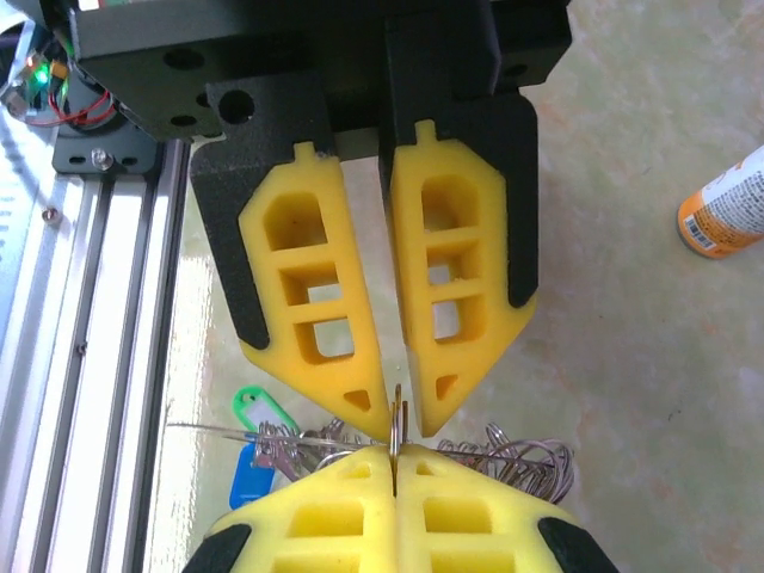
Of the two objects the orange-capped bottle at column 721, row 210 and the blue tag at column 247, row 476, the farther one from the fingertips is the orange-capped bottle.
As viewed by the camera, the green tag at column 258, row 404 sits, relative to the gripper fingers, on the left.
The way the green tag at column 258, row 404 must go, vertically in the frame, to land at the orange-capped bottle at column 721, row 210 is up.
